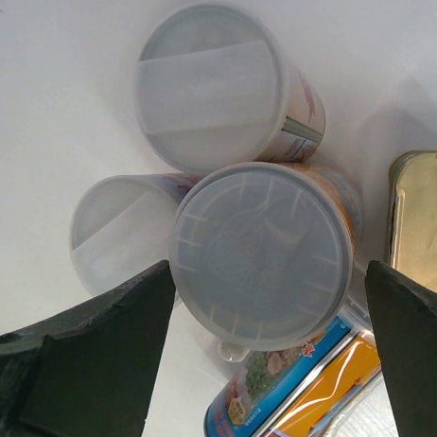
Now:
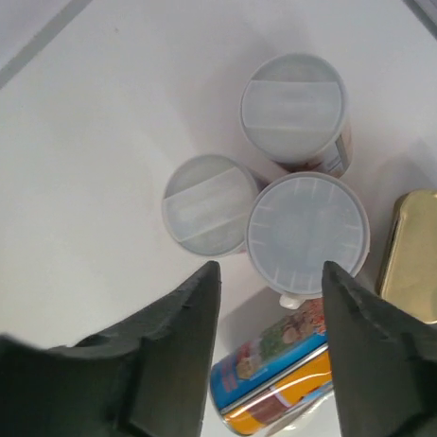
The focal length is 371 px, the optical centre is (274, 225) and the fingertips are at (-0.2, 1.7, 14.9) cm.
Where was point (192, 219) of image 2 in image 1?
[112, 272]
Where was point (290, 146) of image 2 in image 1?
[218, 150]
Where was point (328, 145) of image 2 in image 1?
[273, 136]
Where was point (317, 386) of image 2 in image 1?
[325, 412]
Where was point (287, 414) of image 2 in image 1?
out of view
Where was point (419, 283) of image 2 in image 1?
[436, 279]
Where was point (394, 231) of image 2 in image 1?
[393, 214]
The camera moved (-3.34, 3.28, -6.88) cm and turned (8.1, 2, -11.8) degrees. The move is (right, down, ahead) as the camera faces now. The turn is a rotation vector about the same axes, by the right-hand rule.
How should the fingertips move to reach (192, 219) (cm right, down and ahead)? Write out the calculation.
In image 1: (112, 272)
Lens distortion: small
Corrected for the turn = (112, 272) rotated by (-8.1, -2, 11.8) degrees = (81, 290)
Parallax in x = 81 - 192 = -111 px
Pixels from centre = 81 - 274 = -193 px
Depth = (focal length * move right - pixels from centre * move ahead) / parallax = (371 * (-3.34) - (-193) * (-6.88)) / (-111) = (-1239.14 - 1327.84) / (-111) = -2566.98 / (-111) = 23.1 cm
Right of the camera = (x - centre x) * depth / focal length = (192 - 274) * 23.1 / 371 = -5.1 cm
Down from the camera = (y - centre y) * depth / focal length = (219 - 225) * 23.1 / 371 = -0.4 cm
From the fingertips = (right, down, depth) - fingertips = (-5.1, -0.4, 23.1) - (-0.2, 1.7, 14.9) = (-4.9, -2.1, 8.2) cm
Between the fingers? no
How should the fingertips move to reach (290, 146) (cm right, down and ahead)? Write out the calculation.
In image 1: (218, 150)
Lens distortion: small
Corrected for the turn = (218, 150) rotated by (-8.1, -2, 11.8) degrees = (217, 192)
Parallax in x = 217 - 290 = -73 px
Pixels from centre = 217 - 274 = -57 px
Depth = (focal length * move right - pixels from centre * move ahead) / parallax = (371 * (-3.34) - (-57) * (-6.88)) / (-73) = (-1239.14 - 392.16) / (-73) = -1631.3 / (-73) = 22.3 cm
Right of the camera = (x - centre x) * depth / focal length = (290 - 274) * 22.3 / 371 = 1.0 cm
Down from the camera = (y - centre y) * depth / focal length = (146 - 225) * 22.3 / 371 = -4.7 cm
From the fingertips = (right, down, depth) - fingertips = (1.0, -4.7, 22.3) - (-0.2, 1.7, 14.9) = (1.2, -6.4, 7.4) cm
Between the fingers? no
